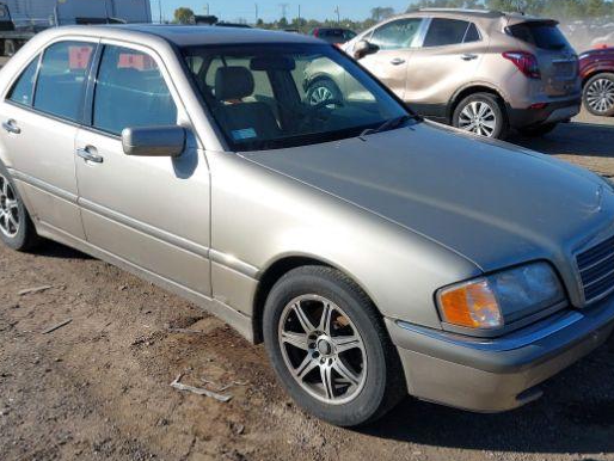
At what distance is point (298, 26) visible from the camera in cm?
4902

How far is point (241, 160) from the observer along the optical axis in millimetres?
3041

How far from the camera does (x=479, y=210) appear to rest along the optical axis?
271 cm

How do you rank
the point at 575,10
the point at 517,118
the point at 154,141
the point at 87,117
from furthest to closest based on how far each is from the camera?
1. the point at 575,10
2. the point at 517,118
3. the point at 87,117
4. the point at 154,141

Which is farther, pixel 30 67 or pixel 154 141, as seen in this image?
pixel 30 67

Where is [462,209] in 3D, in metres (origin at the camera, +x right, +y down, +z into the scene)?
(0.67, -0.09, 2.71)

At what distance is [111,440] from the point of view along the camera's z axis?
280cm

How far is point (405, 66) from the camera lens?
8.71 meters

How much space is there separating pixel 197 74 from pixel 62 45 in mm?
1344

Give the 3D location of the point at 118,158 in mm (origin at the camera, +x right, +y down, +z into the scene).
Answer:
(-1026, -394, 3503)

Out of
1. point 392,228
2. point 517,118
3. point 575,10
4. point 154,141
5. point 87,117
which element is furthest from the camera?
point 575,10

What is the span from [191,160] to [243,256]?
57cm

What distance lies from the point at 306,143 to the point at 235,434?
1485 mm

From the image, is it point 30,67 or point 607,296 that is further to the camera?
point 30,67

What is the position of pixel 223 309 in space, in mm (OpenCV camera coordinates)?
(-416, 399, 3201)

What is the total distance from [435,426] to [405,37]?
7.14 m

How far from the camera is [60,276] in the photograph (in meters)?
4.49

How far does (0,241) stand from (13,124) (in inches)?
49.5

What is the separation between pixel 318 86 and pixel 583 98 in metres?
9.10

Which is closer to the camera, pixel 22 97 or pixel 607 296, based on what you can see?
pixel 607 296

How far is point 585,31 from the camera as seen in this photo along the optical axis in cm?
3035

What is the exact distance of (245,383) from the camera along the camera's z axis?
321cm

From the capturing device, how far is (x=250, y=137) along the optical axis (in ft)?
10.6
